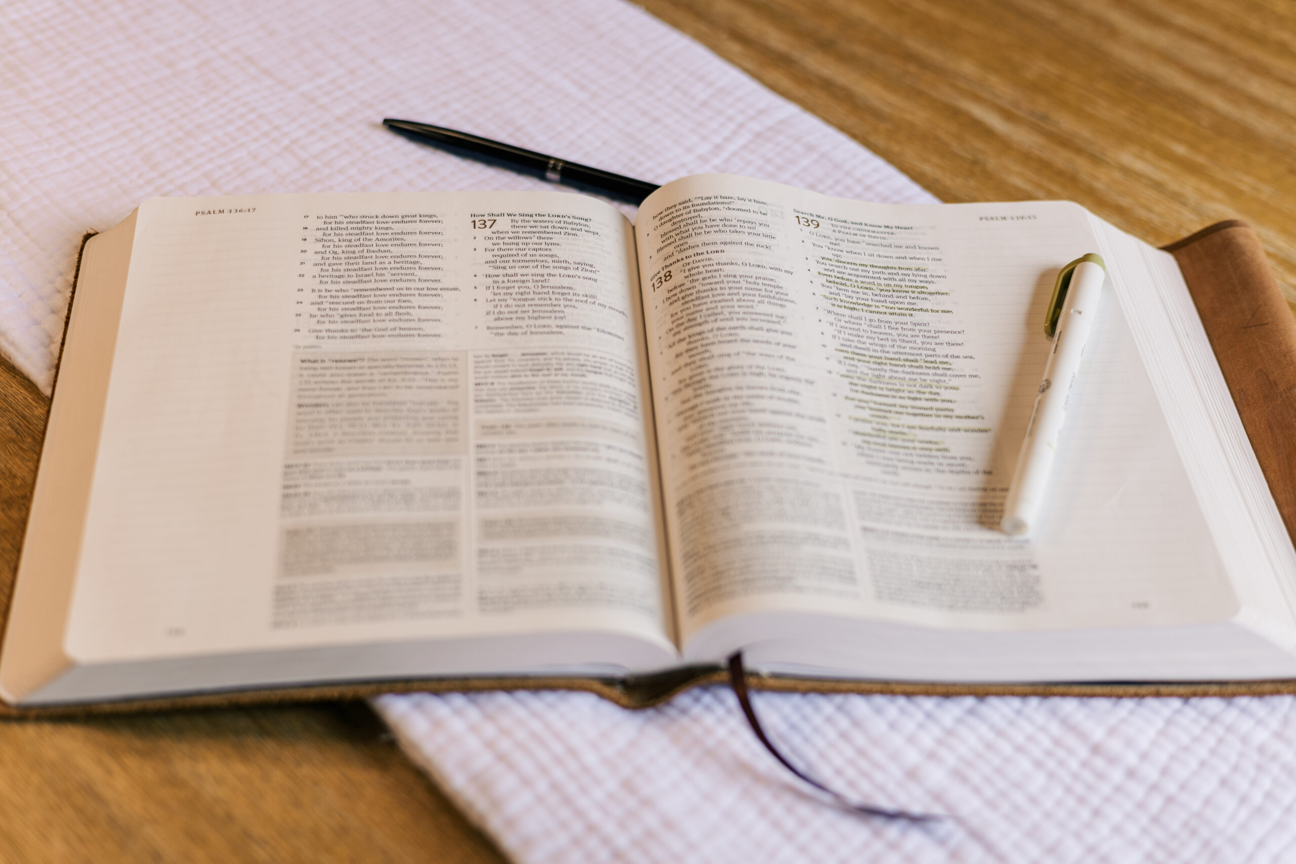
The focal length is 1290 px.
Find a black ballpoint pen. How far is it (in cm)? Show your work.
Location: (525, 161)
Edge pixels: (382, 122), (647, 195)
Span in the image = sqrt((647 - 382)^2 + (195 - 122)^2) = 275 px
True span ≈ 9.9 cm
Depth = focal length * true span / span in the image = 1290 * 9.9 / 275 = 46.4 cm
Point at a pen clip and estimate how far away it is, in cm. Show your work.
Location: (1063, 290)
Edge pixels: (1045, 333), (1089, 253)
Span in the image = sqrt((1089 - 1045)^2 + (333 - 253)^2) = 91 px
True span ≈ 2.9 cm
Depth = focal length * true span / span in the image = 1290 * 2.9 / 91 = 41.1 cm
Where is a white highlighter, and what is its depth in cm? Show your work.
Location: (1054, 386)
Edge pixels: (1015, 534), (1090, 254)
Span in the image = sqrt((1090 - 1015)^2 + (534 - 254)^2) = 290 px
True span ≈ 8.7 cm
Depth = focal length * true span / span in the image = 1290 * 8.7 / 290 = 38.7 cm
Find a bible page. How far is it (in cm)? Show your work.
Location: (375, 432)
Edge pixels: (100, 452), (649, 411)
Span in the image = sqrt((649 - 100)^2 + (452 - 411)^2) = 551 px
True span ≈ 15.6 cm
Depth = focal length * true span / span in the image = 1290 * 15.6 / 551 = 36.5 cm
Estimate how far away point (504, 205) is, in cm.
41.8
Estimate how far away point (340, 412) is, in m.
0.368
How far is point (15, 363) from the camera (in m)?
0.399
